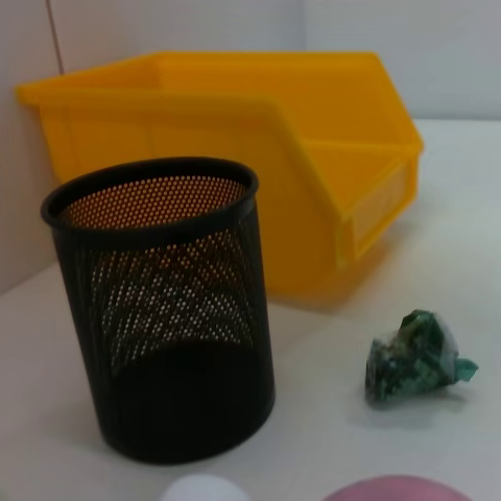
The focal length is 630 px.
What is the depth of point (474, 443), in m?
0.26
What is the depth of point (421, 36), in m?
0.72
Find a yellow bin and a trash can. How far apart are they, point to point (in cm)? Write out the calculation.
Yellow bin: pixel (319, 122), depth ≈ 45.2 cm
Trash can: pixel (157, 240), depth ≈ 21.7 cm
Difference across the image ≈ 10.8 cm
Depth difference = 45.2 - 21.7 = 23.5 cm
Total distance = √(difference across the image² + depth difference²) = √(10.8² + 23.5²) = 25.9 cm
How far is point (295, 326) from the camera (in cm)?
34.9
